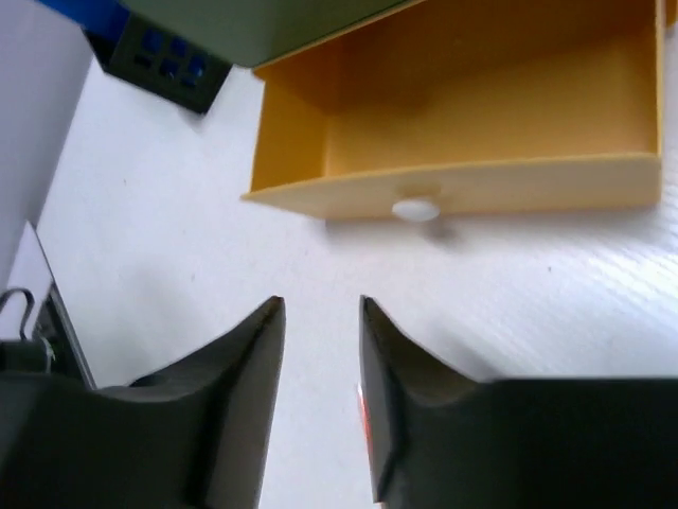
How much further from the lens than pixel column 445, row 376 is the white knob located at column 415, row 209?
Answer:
about 109mm
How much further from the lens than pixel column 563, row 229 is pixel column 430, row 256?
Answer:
about 40mm
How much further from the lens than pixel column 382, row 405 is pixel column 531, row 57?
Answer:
about 113mm
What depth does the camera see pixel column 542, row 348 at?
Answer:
about 186mm
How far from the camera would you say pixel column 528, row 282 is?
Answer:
about 193mm
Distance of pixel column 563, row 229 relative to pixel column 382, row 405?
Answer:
about 143mm
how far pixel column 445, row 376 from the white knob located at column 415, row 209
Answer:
about 119mm
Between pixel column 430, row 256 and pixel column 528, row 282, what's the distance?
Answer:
about 52mm
